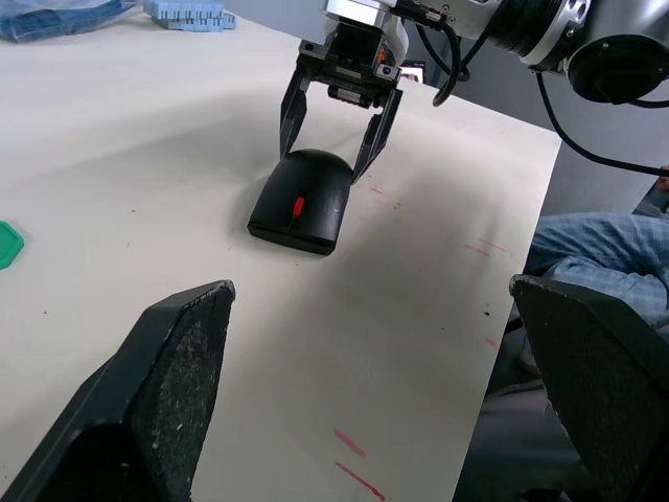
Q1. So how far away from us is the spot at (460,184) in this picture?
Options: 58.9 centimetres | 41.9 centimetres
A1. 41.9 centimetres

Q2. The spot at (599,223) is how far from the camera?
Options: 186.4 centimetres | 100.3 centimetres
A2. 100.3 centimetres

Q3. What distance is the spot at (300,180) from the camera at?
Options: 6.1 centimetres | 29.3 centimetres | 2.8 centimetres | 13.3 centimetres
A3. 29.3 centimetres

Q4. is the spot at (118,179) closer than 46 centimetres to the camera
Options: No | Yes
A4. Yes

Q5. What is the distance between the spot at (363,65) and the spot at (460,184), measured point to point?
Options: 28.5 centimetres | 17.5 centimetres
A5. 17.5 centimetres

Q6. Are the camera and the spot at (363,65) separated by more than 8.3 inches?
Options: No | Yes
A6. Yes

